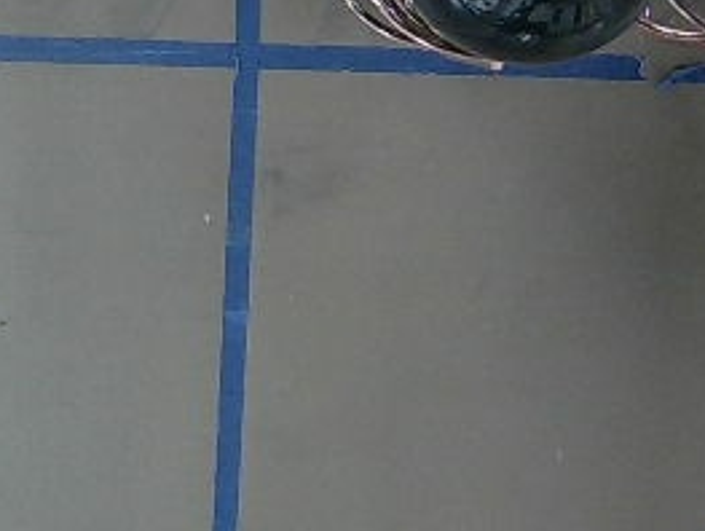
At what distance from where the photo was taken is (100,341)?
49.2 cm

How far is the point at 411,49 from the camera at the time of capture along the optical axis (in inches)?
18.92

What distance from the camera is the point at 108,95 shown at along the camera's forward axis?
470mm

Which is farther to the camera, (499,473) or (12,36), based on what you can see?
(499,473)

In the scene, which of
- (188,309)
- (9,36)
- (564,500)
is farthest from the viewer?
(564,500)

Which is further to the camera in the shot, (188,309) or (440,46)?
(188,309)

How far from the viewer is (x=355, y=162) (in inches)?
19.22

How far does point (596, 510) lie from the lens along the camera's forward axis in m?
0.533

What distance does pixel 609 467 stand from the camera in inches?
20.85

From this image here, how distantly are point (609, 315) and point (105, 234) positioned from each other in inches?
7.98

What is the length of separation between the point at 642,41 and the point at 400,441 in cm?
18.4

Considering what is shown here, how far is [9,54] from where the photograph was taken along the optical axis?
461 millimetres

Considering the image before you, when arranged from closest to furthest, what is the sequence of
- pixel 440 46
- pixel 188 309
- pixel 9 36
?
pixel 440 46 → pixel 9 36 → pixel 188 309

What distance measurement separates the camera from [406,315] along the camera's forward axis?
50.5 centimetres

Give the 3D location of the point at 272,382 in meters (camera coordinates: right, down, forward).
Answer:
(-0.033, 0.046, 0.504)

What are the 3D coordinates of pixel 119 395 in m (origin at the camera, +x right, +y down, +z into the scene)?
(-0.093, 0.052, 0.498)

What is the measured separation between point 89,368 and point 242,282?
0.070m

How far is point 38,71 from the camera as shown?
0.464 meters

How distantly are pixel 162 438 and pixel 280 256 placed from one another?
88mm

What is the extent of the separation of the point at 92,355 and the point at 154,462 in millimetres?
51

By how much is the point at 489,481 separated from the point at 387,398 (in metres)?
0.054

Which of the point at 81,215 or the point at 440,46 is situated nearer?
the point at 440,46

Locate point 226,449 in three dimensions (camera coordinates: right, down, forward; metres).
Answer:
(-0.051, 0.074, 0.508)
